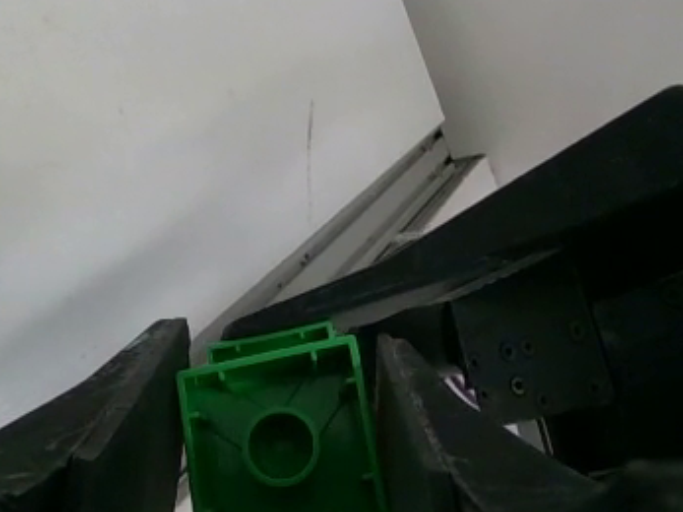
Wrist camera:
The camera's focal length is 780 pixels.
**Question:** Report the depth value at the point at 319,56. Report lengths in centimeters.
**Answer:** 62.3 cm

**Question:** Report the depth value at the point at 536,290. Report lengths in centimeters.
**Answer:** 20.9 cm

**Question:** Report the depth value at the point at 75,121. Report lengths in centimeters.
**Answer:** 41.4 cm

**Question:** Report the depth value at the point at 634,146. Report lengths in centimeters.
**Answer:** 16.7 cm

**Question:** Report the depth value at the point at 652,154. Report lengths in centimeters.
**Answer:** 16.4 cm

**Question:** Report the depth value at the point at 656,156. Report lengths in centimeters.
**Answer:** 16.4 cm

